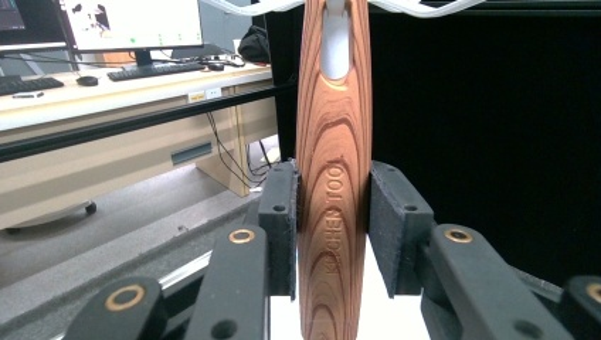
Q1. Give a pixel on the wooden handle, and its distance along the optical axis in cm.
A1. column 333, row 184, 11 centimeters

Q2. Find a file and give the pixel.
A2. This image doesn't seem to have a file in it.

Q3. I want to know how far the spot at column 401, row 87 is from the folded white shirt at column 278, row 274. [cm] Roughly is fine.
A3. I'd need a view that shows the folded white shirt, and this one doesn't.

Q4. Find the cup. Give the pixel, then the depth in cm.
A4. No cup in view, so I can't say.

